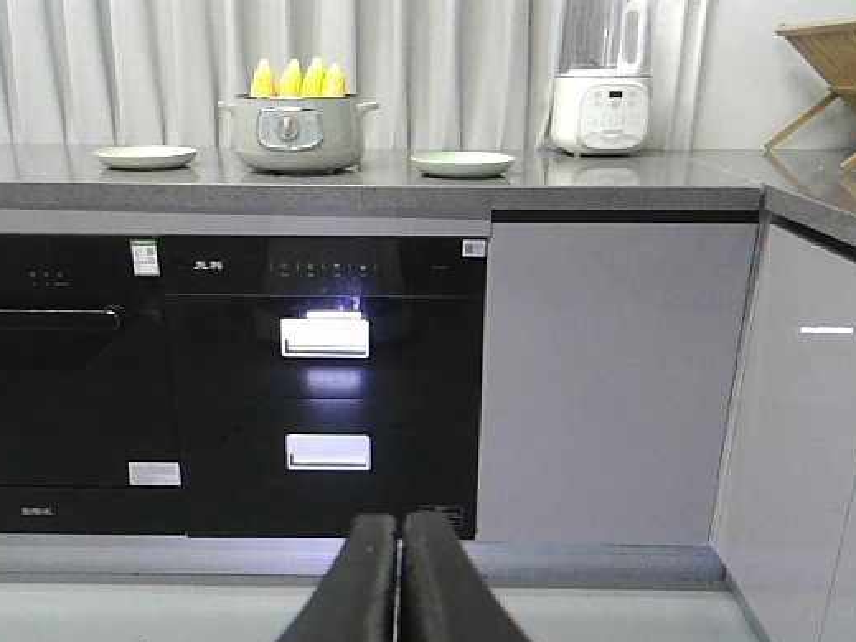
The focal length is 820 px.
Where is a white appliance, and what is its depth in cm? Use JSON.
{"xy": [602, 86], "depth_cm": 174.3}
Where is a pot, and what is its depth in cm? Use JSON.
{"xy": [282, 132], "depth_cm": 146.6}
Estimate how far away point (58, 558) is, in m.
1.731
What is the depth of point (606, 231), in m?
1.430
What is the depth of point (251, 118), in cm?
148.8
